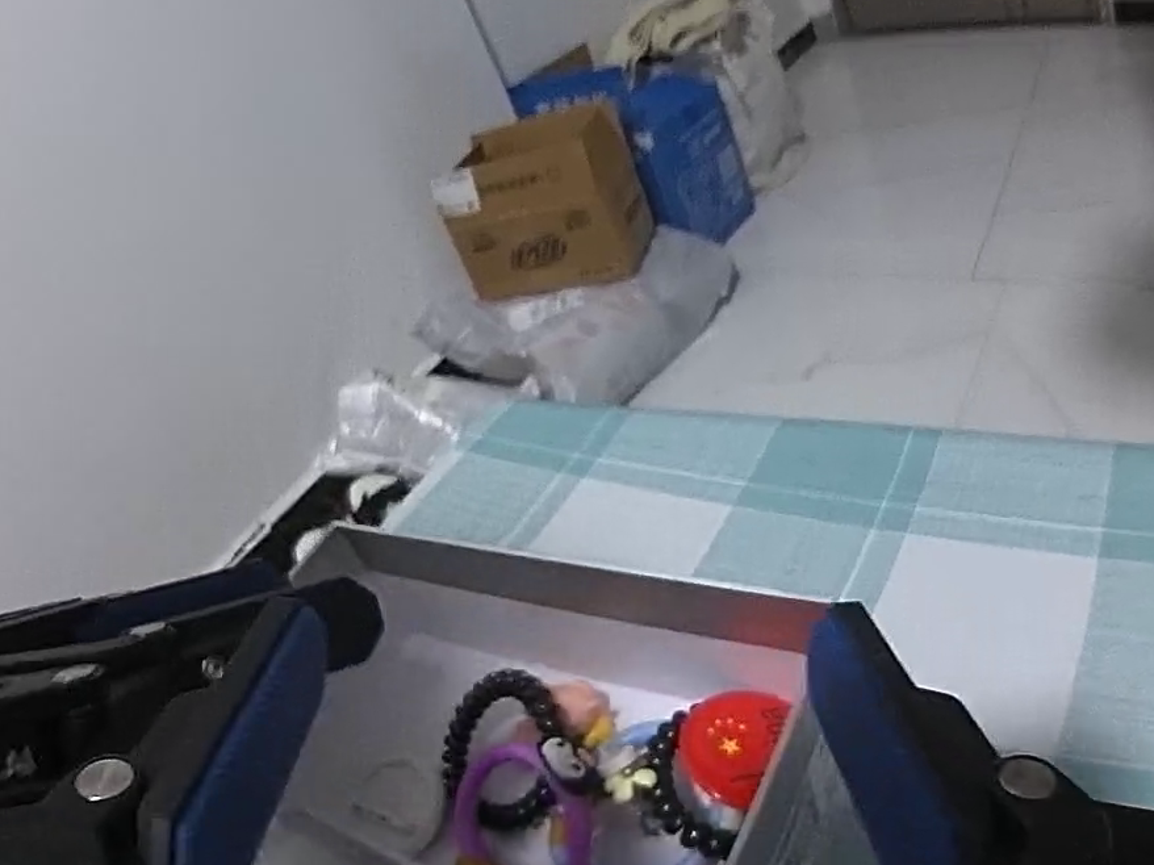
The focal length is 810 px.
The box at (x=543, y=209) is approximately 28.7 cm in width.
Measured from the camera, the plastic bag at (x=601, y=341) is 109.8 cm away.
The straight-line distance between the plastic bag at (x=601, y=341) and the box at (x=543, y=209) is 20.9 cm.
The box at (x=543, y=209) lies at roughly 113.0 cm from the camera.
